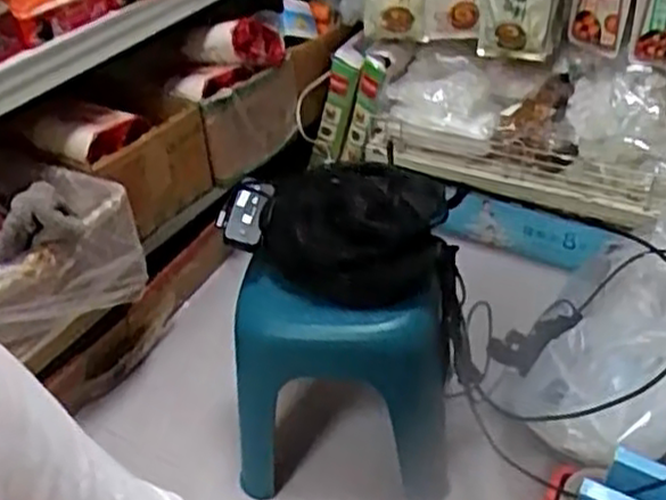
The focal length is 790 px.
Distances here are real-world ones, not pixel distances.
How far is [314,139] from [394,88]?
8.99 inches

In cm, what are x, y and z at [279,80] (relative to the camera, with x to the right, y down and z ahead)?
(-9.5, -30.1, 140.0)

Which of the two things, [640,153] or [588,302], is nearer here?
[588,302]

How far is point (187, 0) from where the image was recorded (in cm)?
122.5

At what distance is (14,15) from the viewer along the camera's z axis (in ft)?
3.307

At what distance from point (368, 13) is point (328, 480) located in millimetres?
773

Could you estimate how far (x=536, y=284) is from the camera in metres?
1.510

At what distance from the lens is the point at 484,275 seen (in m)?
1.567

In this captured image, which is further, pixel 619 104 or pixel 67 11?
pixel 619 104

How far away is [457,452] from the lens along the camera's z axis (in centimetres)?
113.1

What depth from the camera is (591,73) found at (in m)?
1.304

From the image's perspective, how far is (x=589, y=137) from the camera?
128.0 centimetres

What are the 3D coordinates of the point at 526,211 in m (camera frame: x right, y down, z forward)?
(0.356, -0.071, 1.442)

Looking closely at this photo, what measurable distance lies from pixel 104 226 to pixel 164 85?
0.304m

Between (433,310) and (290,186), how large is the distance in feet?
0.793

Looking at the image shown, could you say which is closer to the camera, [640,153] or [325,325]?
[325,325]

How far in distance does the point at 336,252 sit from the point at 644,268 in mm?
397

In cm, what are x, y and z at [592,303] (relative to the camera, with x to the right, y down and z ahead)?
(36.3, 7.5, 109.5)

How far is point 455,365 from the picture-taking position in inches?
42.98

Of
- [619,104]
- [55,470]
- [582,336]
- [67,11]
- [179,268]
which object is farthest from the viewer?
[179,268]

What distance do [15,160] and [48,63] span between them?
0.527ft

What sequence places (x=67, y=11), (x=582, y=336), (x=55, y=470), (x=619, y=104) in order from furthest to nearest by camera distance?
(x=619, y=104) > (x=67, y=11) > (x=582, y=336) > (x=55, y=470)

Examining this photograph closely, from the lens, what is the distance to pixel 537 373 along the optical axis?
111.6 centimetres
